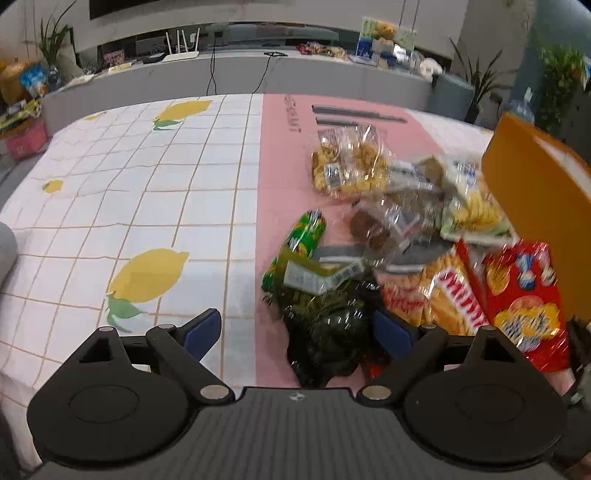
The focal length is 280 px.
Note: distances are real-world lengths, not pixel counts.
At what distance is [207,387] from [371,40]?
1865 millimetres

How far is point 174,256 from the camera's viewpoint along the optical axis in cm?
20.9

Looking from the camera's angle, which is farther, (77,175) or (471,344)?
(77,175)

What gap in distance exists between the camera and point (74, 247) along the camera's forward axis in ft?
0.656

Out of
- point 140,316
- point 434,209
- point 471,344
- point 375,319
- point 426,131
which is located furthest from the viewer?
point 426,131

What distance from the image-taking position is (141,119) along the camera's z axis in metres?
0.374

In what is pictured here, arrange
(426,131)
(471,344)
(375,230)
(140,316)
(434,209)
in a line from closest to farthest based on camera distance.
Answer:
1. (471,344)
2. (140,316)
3. (375,230)
4. (434,209)
5. (426,131)

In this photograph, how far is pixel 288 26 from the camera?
1.244 meters

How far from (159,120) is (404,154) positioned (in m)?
0.381

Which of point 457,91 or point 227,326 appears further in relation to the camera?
point 457,91

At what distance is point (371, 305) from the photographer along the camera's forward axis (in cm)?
16.2

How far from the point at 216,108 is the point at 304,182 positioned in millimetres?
246

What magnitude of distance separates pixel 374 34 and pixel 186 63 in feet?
3.646

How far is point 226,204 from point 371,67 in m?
1.487

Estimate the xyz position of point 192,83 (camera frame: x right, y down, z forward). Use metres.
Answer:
(-0.554, -0.866, 1.194)

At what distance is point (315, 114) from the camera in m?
0.414

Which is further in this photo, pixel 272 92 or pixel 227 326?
pixel 272 92

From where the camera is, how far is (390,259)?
0.231m

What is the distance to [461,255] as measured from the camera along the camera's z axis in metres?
0.181

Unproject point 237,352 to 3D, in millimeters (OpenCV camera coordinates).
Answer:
(-39, 67, 167)

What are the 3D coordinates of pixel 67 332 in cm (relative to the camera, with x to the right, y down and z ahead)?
(-17.7, 6.5, 15.0)

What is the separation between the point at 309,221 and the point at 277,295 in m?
0.070

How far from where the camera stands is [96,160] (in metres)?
0.292
